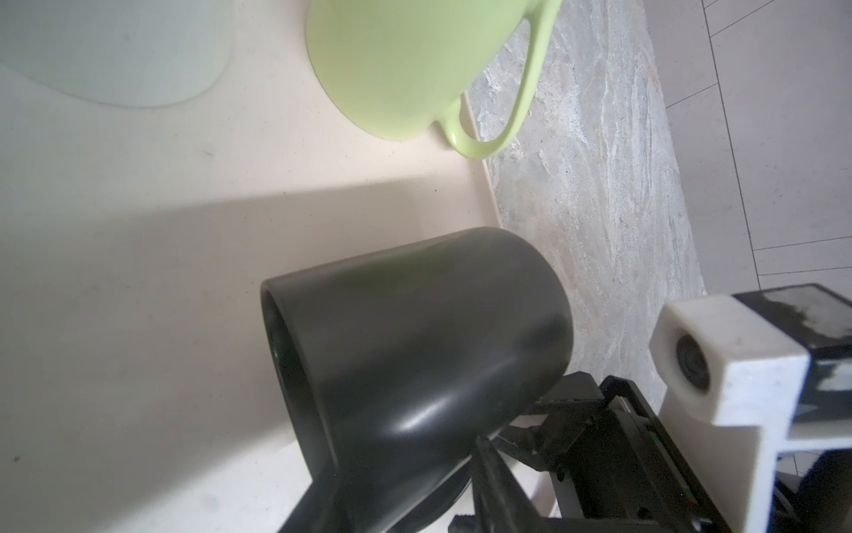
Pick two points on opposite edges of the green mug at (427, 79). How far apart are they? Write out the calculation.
Actual span: about 10.5 cm
Opposite edges: (318, 79), (538, 79)
Apparent span = 538 - 318 = 220 px
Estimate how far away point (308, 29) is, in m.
0.15
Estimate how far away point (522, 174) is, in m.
0.24
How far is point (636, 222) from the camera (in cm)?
34.5
